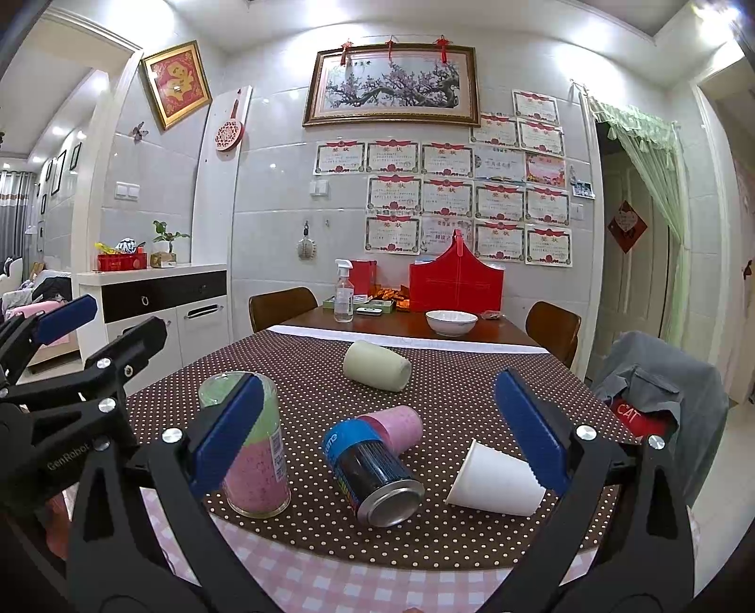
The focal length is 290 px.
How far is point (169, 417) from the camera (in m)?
0.319
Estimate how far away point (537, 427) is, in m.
0.076
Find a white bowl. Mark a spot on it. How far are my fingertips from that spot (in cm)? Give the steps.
Where the fingertips would meet: pixel (382, 371), depth ≈ 12.9 cm
White bowl: pixel (447, 322), depth ≈ 84.8 cm
Forward = object depth − fingertip depth = 84.8 − 12.9 = 71.9 cm
Right of the fingertips ≈ 19.9 cm
Down from the fingertips ≈ 5.5 cm
Straight-line distance = √(forward² + right² + down²) = √(71.9² + 19.9² + 5.5²) = 74.8 cm
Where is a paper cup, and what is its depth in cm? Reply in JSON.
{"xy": [494, 482], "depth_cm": 20.4}
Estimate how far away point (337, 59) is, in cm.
133.5
